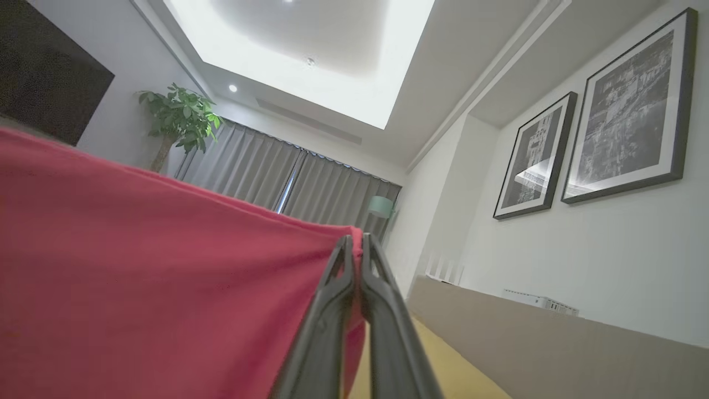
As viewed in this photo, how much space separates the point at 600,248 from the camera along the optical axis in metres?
0.86

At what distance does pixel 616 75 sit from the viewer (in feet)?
3.30

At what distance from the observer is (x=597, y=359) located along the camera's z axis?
1.644 ft

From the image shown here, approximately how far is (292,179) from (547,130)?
306.6 cm

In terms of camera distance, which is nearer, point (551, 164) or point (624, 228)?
point (624, 228)

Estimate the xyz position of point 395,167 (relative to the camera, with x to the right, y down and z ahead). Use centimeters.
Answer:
(57.2, -75.5, 383.3)

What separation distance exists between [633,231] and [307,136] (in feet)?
11.78

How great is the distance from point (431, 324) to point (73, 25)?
3.18m

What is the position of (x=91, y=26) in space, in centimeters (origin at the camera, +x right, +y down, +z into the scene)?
(-206.5, -152.9, 199.2)

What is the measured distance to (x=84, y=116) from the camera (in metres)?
2.13

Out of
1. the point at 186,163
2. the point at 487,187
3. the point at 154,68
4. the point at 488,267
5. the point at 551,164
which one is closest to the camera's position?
the point at 551,164

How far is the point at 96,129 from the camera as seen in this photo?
235.3 centimetres

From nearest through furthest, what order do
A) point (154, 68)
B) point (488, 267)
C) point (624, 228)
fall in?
point (624, 228)
point (488, 267)
point (154, 68)

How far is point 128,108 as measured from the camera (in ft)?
8.56

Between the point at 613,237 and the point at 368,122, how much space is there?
2594mm

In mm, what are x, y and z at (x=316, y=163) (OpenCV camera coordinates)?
(-552, -813, 3851)

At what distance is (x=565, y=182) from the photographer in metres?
1.10

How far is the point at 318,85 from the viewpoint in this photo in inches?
119.79

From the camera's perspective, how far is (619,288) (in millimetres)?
756

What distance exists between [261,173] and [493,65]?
3046 millimetres

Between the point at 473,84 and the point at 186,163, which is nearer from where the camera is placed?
the point at 473,84

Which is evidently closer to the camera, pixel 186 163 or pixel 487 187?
pixel 487 187

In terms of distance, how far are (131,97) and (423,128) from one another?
9.571 ft
